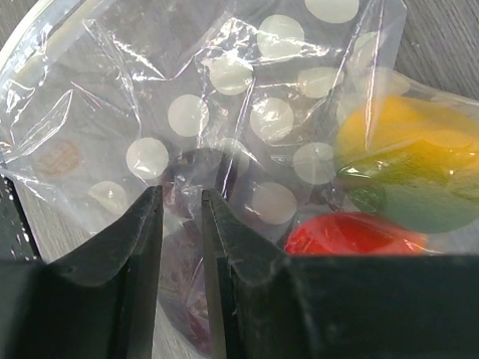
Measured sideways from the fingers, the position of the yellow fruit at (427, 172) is 10.6 cm right.
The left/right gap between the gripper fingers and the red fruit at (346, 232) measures 8.4 cm right.
